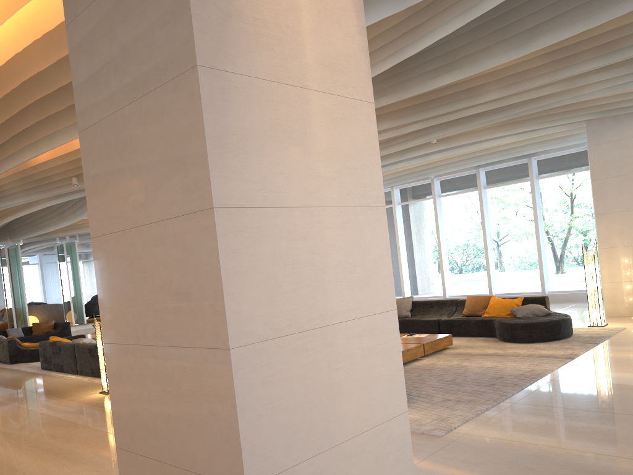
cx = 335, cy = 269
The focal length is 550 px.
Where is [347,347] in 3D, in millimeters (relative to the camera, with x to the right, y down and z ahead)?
(66, 424, 2977)

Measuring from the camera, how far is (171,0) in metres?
2.48

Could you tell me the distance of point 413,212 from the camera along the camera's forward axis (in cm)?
1584

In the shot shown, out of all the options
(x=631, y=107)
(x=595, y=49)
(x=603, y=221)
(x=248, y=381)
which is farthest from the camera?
(x=603, y=221)

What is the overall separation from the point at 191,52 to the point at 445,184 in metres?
13.2

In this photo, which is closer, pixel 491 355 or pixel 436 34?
pixel 436 34

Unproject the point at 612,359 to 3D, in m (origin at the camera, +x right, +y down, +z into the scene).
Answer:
(3.41, 1.10, 6.73)

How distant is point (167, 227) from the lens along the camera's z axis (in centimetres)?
267

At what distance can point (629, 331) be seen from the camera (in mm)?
8356

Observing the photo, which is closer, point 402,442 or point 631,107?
point 402,442

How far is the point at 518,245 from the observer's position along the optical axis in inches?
544

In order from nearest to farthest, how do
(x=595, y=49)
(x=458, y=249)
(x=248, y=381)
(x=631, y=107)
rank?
(x=248, y=381)
(x=595, y=49)
(x=631, y=107)
(x=458, y=249)

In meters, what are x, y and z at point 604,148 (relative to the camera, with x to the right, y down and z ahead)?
(4.81, -2.17, 9.81)

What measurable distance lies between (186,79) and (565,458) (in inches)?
138

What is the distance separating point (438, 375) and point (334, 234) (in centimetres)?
437

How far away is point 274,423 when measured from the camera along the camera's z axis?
256cm

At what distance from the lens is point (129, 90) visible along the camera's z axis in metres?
2.79

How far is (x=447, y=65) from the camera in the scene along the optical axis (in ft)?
20.7

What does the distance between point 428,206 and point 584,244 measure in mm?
4347

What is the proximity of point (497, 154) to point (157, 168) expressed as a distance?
1139cm

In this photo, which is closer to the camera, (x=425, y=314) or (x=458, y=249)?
(x=425, y=314)

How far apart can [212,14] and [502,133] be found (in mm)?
8460

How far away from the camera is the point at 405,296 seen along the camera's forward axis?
16.0m
